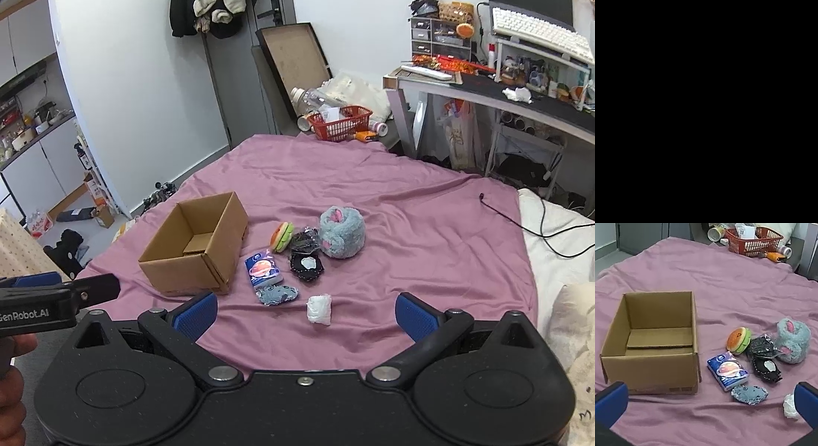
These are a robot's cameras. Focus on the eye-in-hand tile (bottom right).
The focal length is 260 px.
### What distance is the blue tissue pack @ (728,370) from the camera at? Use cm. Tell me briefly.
The blue tissue pack @ (728,370) sits about 46.5 centimetres away.

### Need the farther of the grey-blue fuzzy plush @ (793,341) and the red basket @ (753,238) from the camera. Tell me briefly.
The red basket is the more distant one.

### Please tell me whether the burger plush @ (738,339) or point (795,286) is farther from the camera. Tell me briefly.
The farther one is point (795,286).

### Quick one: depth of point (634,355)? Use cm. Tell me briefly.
It's about 51.4 centimetres away.

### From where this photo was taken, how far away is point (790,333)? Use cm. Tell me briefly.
Around 50.6 centimetres.

